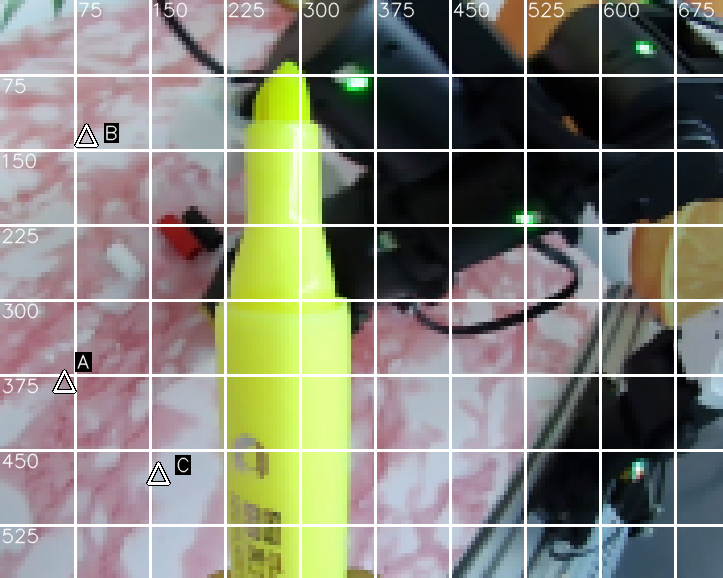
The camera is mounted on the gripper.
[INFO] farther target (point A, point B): point B
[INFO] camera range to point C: 29.3 cm
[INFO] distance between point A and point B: 24.4 cm
